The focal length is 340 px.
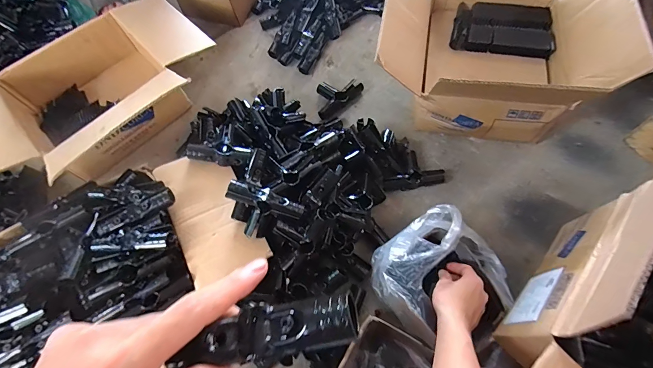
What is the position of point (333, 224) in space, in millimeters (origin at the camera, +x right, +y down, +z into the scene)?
(12, 71, 601)

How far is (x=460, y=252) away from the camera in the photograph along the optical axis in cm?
66.9

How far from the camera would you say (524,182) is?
0.770 metres

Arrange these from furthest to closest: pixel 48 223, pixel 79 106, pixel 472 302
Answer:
pixel 79 106 > pixel 48 223 > pixel 472 302

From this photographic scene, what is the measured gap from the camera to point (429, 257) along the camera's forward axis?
561mm

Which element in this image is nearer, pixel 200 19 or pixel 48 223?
pixel 48 223

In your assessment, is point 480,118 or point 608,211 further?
point 480,118

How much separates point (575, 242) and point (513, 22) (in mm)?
548

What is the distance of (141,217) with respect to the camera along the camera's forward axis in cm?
58.5

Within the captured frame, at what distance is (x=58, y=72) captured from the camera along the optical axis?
836mm

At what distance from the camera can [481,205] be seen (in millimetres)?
738

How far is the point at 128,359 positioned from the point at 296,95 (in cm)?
78.2

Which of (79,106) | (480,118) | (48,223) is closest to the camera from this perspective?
(48,223)

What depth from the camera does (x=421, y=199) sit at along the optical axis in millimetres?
756

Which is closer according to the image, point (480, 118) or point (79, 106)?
point (480, 118)

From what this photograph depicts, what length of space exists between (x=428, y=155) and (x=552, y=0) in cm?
46.5

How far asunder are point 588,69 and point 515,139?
184 millimetres

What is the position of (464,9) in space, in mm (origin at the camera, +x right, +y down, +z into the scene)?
(344, -434, 850)

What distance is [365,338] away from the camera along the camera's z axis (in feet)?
2.070

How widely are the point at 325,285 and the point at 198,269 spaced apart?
0.722ft

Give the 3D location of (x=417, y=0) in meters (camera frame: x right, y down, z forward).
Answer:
(0.202, -0.408, 0.759)

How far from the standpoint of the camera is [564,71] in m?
0.728

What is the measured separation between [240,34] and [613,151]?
99.6 centimetres
